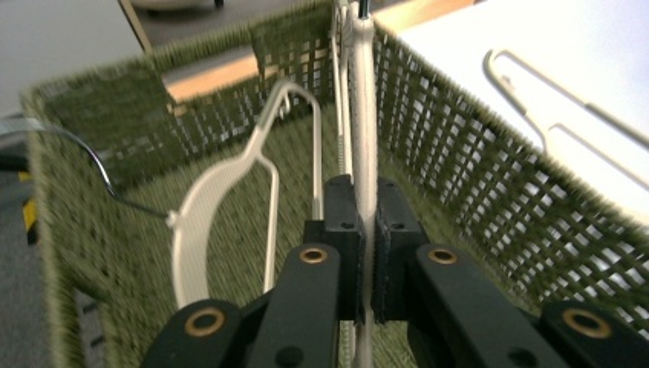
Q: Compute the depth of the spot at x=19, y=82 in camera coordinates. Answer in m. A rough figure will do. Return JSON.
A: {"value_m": 1.06}
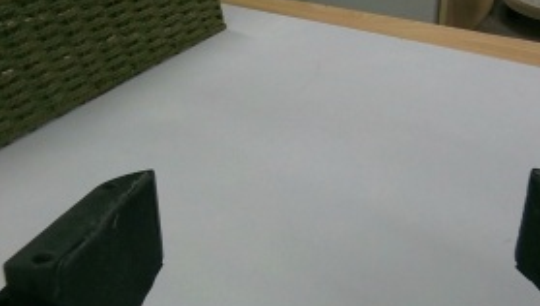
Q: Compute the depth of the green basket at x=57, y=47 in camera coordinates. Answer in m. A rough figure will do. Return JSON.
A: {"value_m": 0.42}
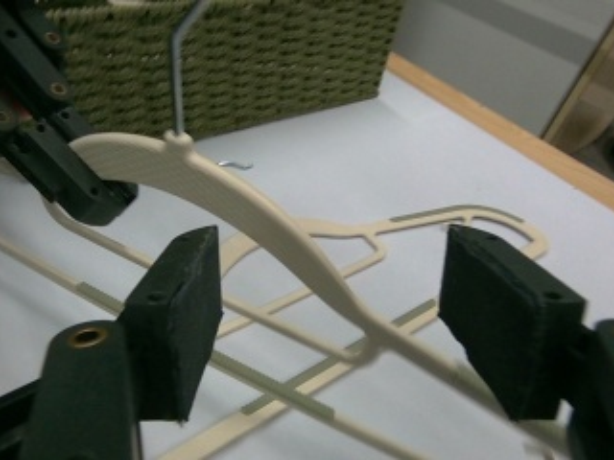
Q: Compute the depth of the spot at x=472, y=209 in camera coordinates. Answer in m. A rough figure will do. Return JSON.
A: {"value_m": 0.36}
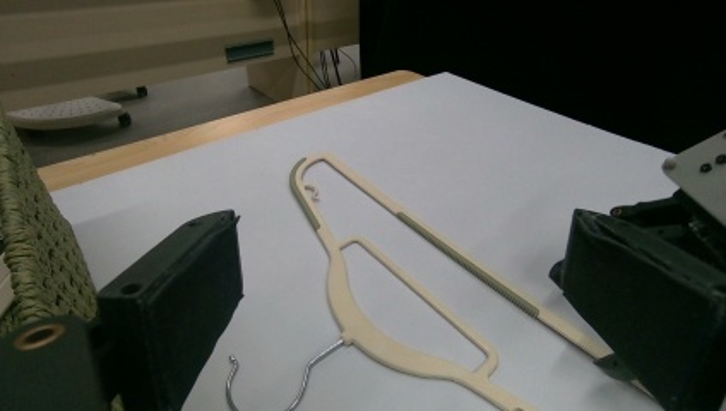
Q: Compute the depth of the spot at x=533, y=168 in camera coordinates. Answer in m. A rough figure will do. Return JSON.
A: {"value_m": 0.44}
